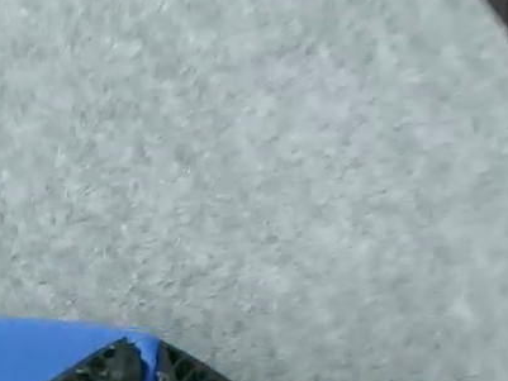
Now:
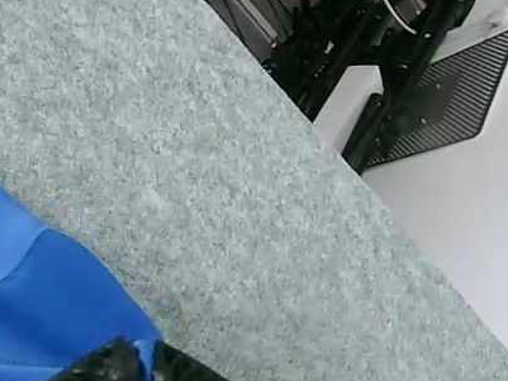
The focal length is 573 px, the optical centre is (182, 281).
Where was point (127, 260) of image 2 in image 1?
[429, 369]
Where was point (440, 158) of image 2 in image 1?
out of view
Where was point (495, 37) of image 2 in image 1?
out of view
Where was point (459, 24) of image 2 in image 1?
out of view
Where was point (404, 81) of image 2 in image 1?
out of view
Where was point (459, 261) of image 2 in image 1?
out of view
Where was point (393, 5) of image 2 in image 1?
out of view
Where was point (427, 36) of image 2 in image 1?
out of view
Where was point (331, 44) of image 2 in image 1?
out of view
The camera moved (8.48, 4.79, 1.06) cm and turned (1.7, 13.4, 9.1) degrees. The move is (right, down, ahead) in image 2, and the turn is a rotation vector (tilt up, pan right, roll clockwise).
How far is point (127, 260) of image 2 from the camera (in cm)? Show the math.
Match in image 1: (429, 369)
Lens distortion: small
Corrected for the turn = (429, 369) rotated by (-1.7, -13.4, -9.1) degrees = (294, 352)
Disparity in x = 294 − 127 = 167 px
Pixels from centre = 294 − 182 = 112 px
Depth = (focal length × move right − pixels from centre × move ahead) ÷ disparity = (573 × 8.48 − 112 × 1.06) ÷ 167 = (4859.04 − 118.72) ÷ 167 = 4740.32 ÷ 167 = 28.4 cm
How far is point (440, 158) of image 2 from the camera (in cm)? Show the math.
Match in image 1: out of view, so can't triangulate
Estimated depth ≈ 99.6 cm
